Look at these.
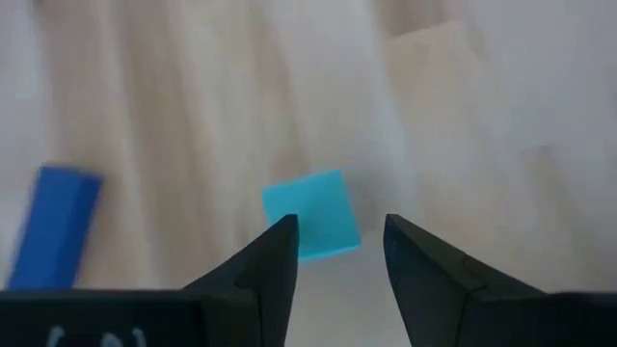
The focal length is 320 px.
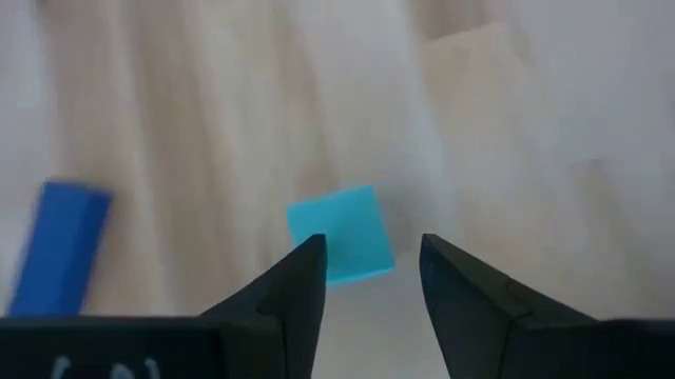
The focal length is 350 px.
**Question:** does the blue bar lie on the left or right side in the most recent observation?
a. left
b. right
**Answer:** a.

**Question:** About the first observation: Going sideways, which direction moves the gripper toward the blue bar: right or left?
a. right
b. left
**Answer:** b.

